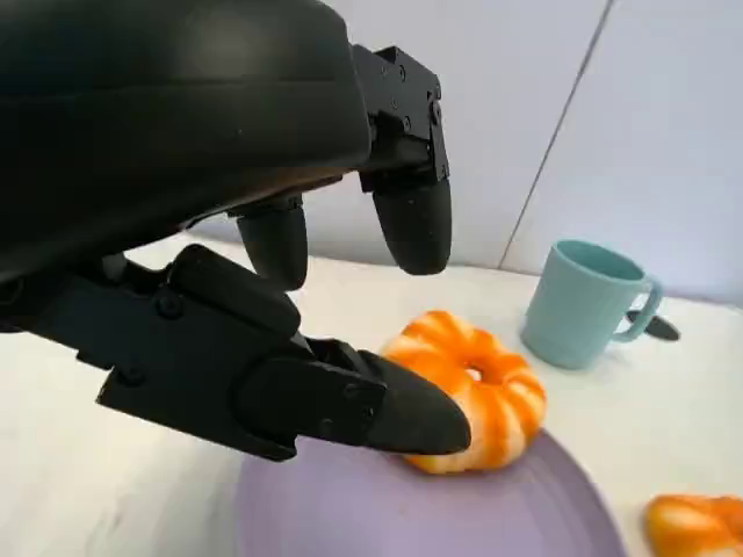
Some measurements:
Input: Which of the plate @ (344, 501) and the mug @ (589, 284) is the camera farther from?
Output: the mug
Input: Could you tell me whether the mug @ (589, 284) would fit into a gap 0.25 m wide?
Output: yes
